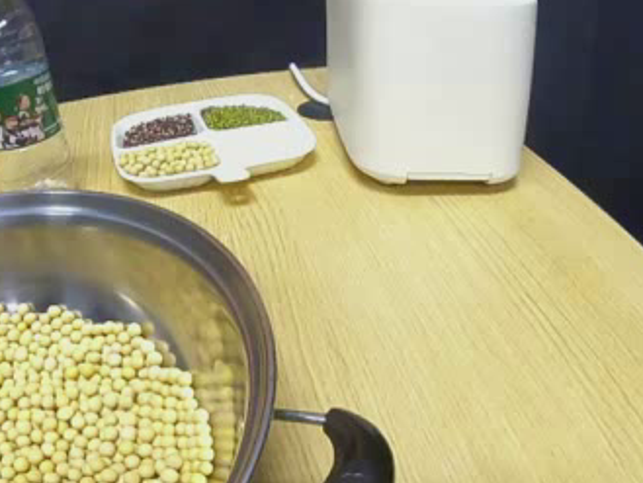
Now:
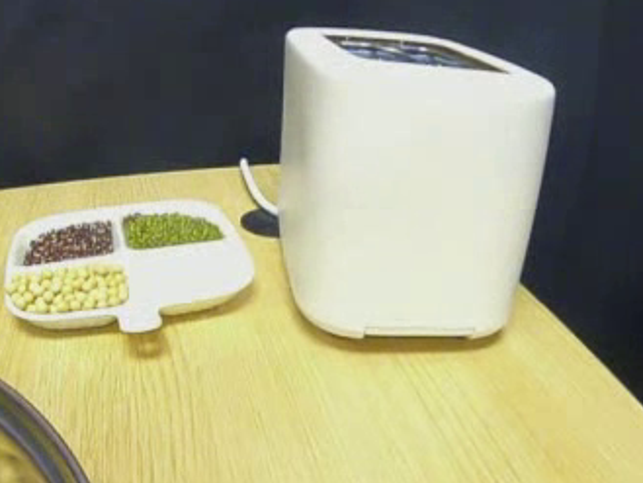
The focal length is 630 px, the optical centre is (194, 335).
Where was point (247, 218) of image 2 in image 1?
[301, 107]
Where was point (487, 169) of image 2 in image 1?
[495, 60]
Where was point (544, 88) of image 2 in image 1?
out of view
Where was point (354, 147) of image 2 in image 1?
[390, 46]
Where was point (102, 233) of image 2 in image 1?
[185, 122]
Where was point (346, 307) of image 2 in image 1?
[393, 160]
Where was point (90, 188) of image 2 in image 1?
[164, 92]
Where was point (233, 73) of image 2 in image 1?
out of view
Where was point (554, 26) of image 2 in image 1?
out of view
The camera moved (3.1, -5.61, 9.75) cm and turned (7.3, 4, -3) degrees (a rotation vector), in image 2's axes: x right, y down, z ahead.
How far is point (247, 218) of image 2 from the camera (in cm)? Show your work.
In image 1: (301, 107)
Lens distortion: too large to triangulate
Estimated depth ≈ 47.6 cm
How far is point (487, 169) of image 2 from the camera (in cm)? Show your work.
In image 1: (495, 60)
Lens distortion: too large to triangulate
Estimated depth ≈ 26.1 cm
